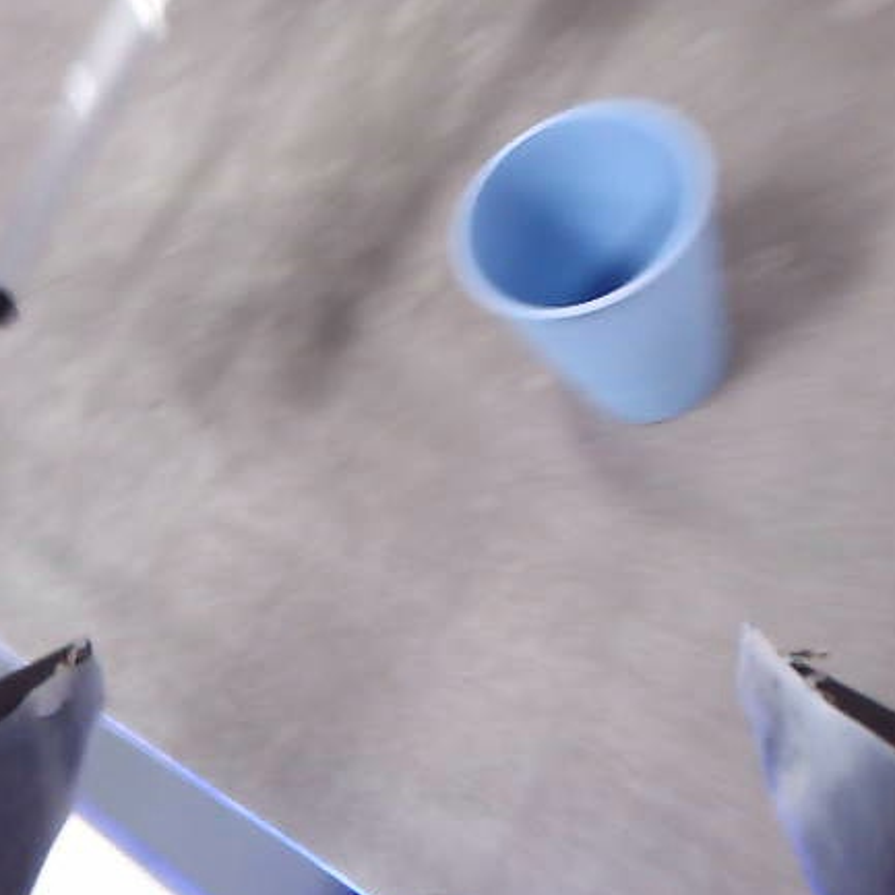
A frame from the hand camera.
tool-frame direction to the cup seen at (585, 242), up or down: Up
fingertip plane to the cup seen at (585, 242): 26.5 centimeters
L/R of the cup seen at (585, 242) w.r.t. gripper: Right
